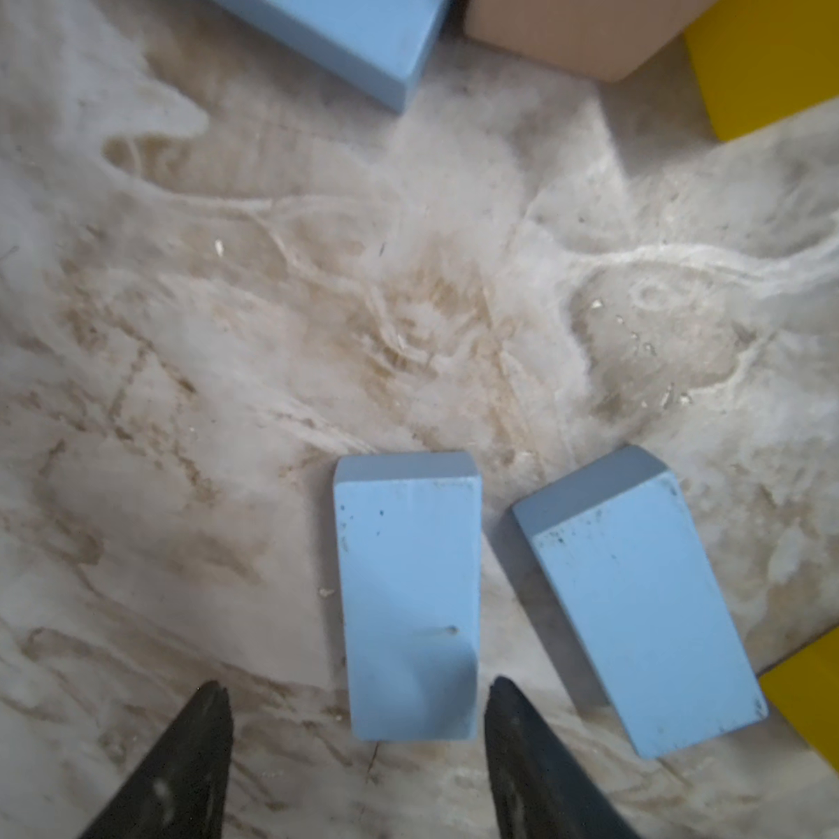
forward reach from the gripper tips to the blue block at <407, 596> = 0.010 m
